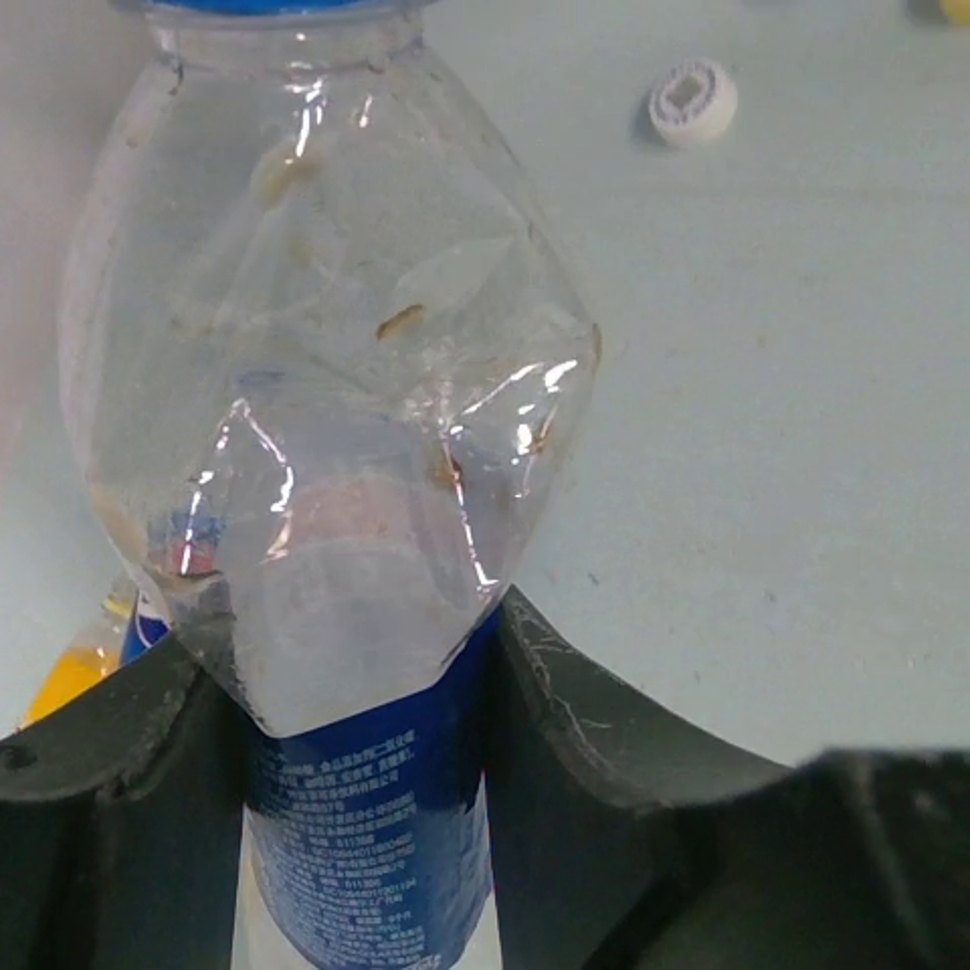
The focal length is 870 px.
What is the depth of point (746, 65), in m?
0.321
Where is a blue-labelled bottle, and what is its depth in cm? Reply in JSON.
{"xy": [336, 399], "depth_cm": 9.3}
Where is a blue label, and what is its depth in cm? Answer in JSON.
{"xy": [366, 807], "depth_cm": 11.3}
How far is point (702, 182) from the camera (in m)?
0.323
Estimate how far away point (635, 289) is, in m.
0.332
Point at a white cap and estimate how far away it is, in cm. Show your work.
Pixel: (694, 100)
Endpoints: (669, 73), (718, 135)
Size in pixels = sqrt((718 - 669)^2 + (135 - 73)^2) = 79 px
Real size: about 3.1 cm
Distance from the camera = focal length * real size / size in pixels = 870 * 3.1 / 79 = 34.1 cm
